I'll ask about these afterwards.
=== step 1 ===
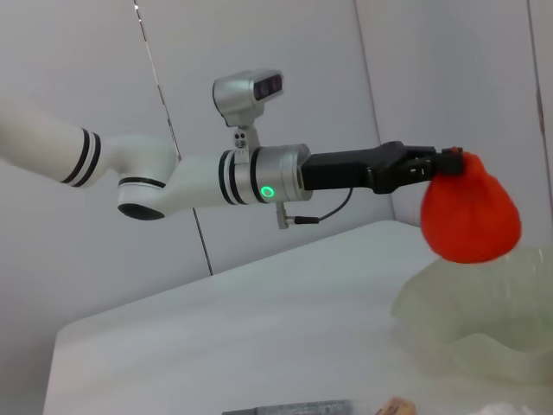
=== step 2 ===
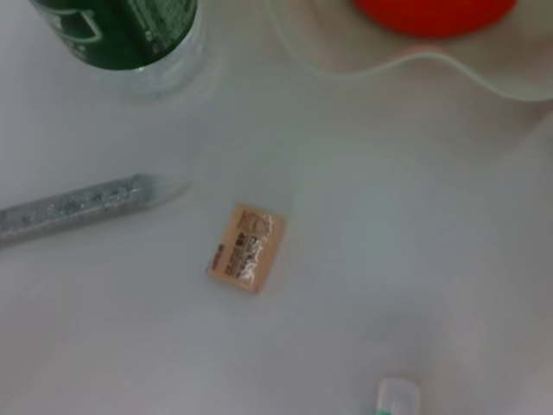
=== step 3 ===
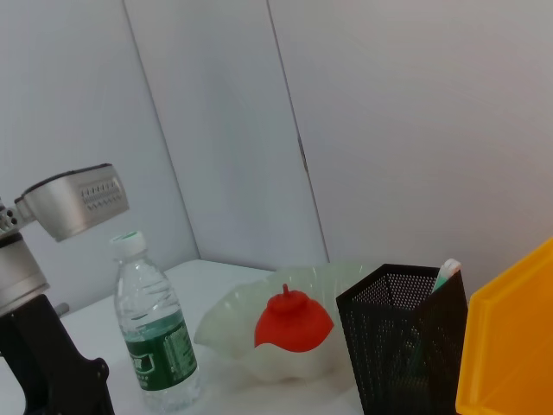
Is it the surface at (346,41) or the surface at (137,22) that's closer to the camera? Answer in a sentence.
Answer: Between the surface at (346,41) and the surface at (137,22), the lens is nearest to the surface at (346,41).
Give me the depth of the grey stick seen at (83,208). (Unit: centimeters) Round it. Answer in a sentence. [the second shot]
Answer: By my estimate, the grey stick seen at (83,208) is 22 centimetres from the camera.
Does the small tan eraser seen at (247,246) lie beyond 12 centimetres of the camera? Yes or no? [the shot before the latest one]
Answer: yes
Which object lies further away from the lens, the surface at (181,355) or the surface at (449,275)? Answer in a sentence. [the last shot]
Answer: Checking the surface at (181,355) against the surface at (449,275), the farther from the camera turns out to be the surface at (181,355).
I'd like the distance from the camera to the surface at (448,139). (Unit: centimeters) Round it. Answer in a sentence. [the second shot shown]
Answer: Seen from the camera, the surface at (448,139) lies at a depth of 23 centimetres.
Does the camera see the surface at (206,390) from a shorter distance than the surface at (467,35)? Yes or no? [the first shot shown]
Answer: yes
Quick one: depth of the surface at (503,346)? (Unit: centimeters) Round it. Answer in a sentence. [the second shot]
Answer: Along the camera's viewing axis, the surface at (503,346) is 20 centimetres out.
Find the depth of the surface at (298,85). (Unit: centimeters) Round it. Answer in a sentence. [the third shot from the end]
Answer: The camera sees the surface at (298,85) at a depth of 92 centimetres.
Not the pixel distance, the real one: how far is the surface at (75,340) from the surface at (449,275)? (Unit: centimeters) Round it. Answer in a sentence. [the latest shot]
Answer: distance from the surface at (75,340) to the surface at (449,275) is roughly 58 centimetres
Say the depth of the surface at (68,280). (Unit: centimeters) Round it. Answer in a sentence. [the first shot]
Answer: The z-distance from the camera to the surface at (68,280) is 85 centimetres.
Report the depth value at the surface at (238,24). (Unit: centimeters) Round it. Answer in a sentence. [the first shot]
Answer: Relative to the camera, the surface at (238,24) sits at a depth of 87 centimetres.
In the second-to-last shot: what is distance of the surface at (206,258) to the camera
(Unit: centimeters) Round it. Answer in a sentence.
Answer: Measured from the camera, the surface at (206,258) is 22 centimetres away.
